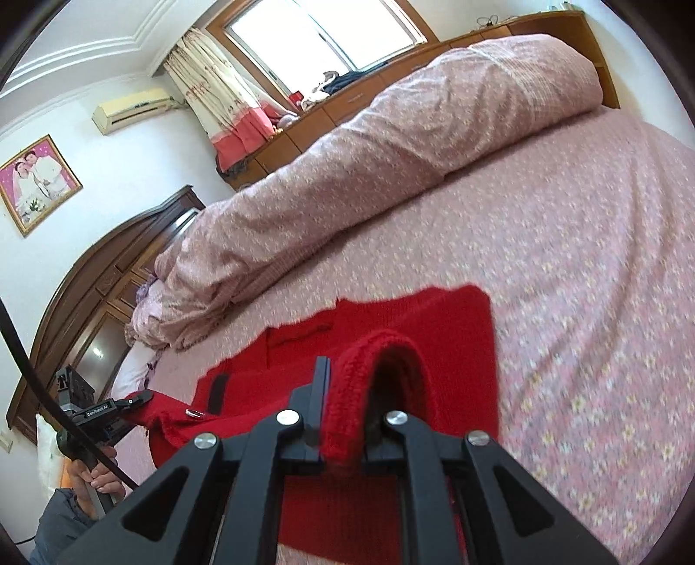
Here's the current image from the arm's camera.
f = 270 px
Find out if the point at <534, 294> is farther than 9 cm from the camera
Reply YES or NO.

YES.

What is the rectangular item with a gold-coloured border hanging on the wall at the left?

A framed picture of two people

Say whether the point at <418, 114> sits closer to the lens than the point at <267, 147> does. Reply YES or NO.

YES.

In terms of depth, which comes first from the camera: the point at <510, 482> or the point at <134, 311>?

point at <510, 482>

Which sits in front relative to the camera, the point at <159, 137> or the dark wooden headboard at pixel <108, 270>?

dark wooden headboard at pixel <108, 270>

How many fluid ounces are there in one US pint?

16 US fluid ounces

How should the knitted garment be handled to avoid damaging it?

Grip the fabric gently and avoid pulling hard, so that the knit does not stretch or snag.

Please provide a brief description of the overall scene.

The scene shows a bedroom in which a red garment lies on a bed with pale pink floral bedding, with a rolled quilt behind it. A black gripper is in the foreground, and a hand at the left holds another black device that is gripping part of the garment. A window with curtains and a wooden ledge are visible in the background.

